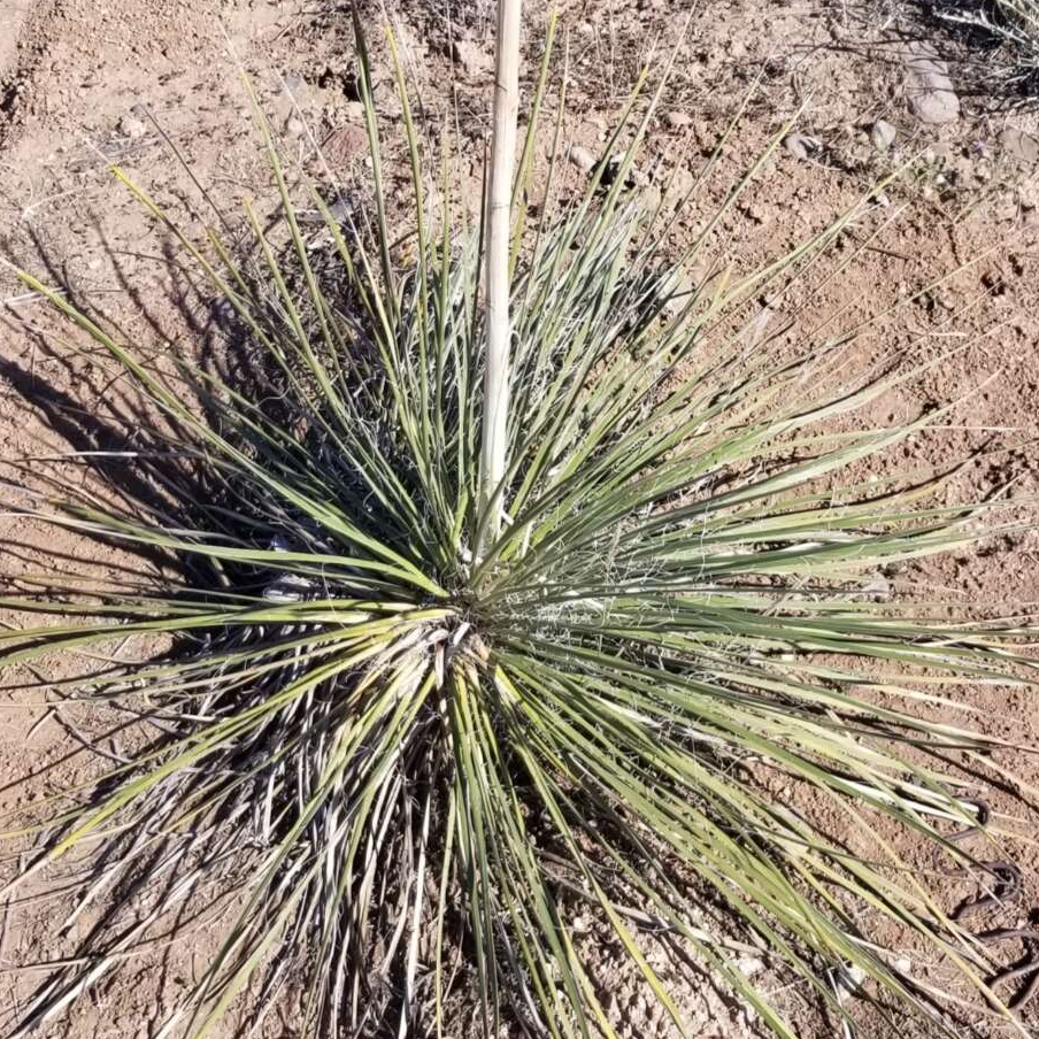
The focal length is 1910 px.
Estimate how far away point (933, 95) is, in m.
4.020
